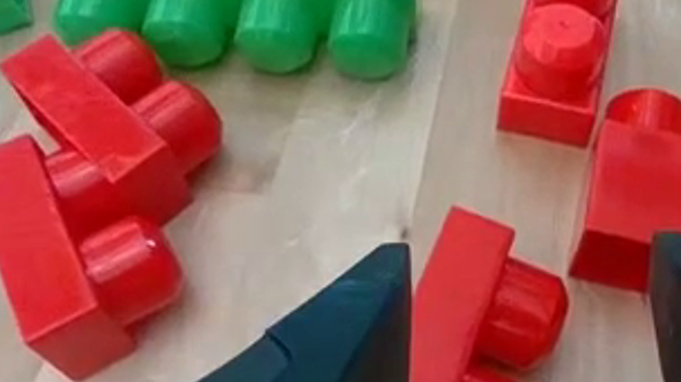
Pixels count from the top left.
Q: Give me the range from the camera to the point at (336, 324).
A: 7.9 cm.
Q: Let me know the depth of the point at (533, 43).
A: 21.3 cm.
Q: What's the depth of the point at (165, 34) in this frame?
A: 25.0 cm.
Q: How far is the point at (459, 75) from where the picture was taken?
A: 25.4 cm.
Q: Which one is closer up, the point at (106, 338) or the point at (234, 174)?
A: The point at (106, 338).
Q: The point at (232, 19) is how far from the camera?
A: 25.8 cm.
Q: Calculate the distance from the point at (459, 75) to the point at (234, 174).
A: 8.4 cm.
